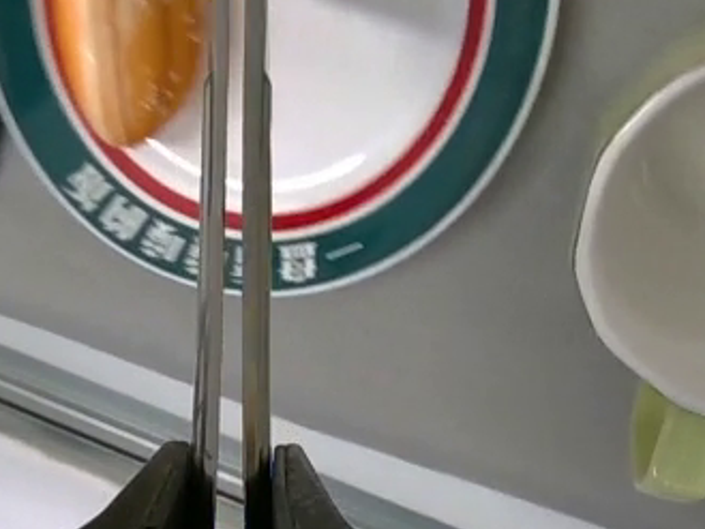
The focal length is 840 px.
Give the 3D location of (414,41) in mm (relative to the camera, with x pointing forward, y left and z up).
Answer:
(284, -19, 71)

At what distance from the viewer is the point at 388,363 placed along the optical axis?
32.1 cm

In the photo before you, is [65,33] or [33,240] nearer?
[65,33]

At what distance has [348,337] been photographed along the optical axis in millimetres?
322

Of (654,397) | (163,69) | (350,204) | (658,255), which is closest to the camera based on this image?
(658,255)

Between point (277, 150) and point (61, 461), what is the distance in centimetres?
19.3

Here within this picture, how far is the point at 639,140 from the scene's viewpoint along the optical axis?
17.9cm

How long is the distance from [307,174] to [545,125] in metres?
0.08

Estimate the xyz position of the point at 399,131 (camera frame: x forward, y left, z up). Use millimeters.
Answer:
(293, -15, 44)

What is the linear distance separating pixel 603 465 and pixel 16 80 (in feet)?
0.85

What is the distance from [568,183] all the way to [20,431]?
0.28 m

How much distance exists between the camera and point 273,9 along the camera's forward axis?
0.962ft

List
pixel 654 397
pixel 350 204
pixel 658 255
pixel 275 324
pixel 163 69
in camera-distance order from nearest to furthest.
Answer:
pixel 658 255
pixel 654 397
pixel 163 69
pixel 350 204
pixel 275 324

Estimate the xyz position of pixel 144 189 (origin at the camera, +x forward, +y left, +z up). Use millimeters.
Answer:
(316, 79, 28)

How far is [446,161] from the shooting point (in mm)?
286

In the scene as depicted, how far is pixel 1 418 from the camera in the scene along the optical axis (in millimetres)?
393

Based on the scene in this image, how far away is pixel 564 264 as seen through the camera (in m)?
0.30

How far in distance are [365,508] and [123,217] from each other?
160 mm

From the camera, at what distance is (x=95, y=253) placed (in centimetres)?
33.8

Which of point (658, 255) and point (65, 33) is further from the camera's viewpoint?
point (65, 33)

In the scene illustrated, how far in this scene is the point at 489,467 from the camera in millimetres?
325

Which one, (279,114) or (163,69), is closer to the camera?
(163,69)

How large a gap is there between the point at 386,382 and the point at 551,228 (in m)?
0.08
